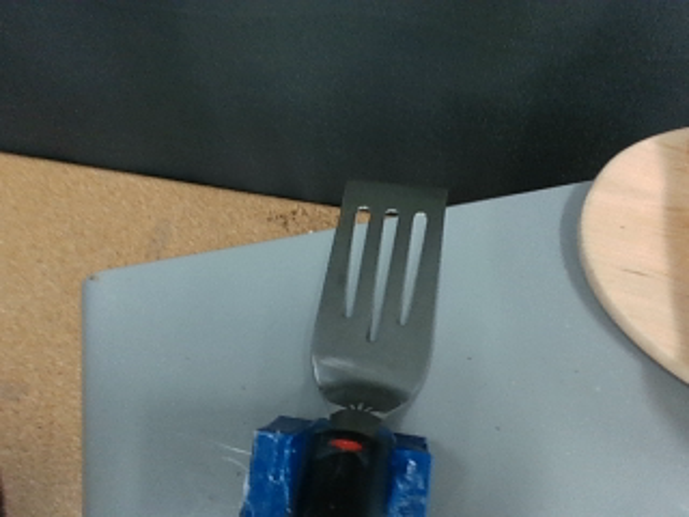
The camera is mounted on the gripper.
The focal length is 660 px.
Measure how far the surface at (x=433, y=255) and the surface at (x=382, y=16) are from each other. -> 188 mm.
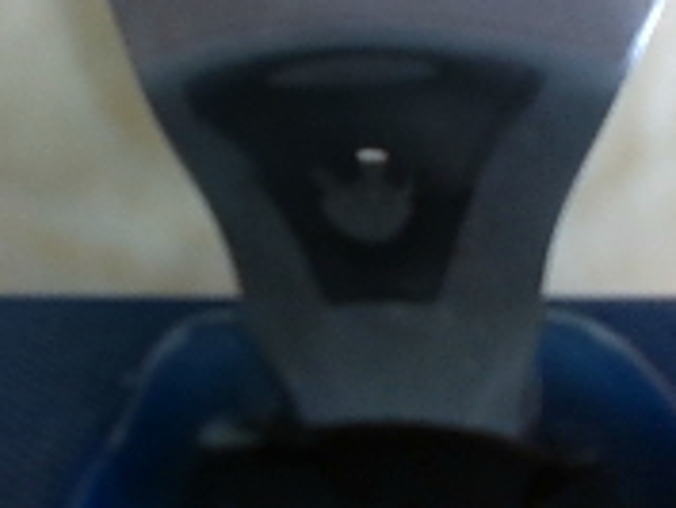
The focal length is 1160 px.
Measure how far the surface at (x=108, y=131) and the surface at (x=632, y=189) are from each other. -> 47 mm.
